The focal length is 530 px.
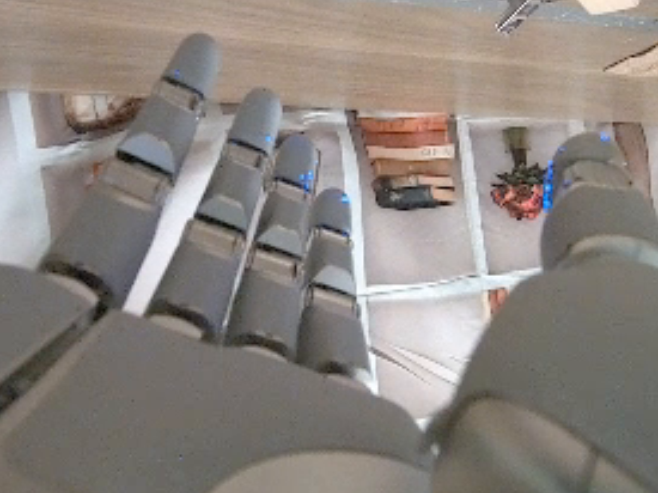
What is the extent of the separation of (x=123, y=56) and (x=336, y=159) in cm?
26.1

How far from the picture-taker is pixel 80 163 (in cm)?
54.0

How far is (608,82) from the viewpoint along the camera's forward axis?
22.79 inches

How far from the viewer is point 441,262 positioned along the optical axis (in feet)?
2.170

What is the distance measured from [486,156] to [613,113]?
17.6 cm

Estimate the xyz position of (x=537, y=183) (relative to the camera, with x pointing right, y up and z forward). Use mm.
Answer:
(275, 79, 716)

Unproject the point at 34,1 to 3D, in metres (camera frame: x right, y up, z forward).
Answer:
(-0.192, 0.148, 0.333)

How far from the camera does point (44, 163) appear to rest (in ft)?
1.742

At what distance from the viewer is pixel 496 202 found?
69.6 cm

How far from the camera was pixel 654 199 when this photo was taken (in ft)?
2.579

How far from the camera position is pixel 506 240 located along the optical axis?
27.48 inches

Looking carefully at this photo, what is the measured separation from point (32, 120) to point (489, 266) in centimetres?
54.8

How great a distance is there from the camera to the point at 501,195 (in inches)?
27.50

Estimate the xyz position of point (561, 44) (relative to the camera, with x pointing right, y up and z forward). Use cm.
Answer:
(19.9, 16.2, 46.1)

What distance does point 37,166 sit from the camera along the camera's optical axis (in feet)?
1.734
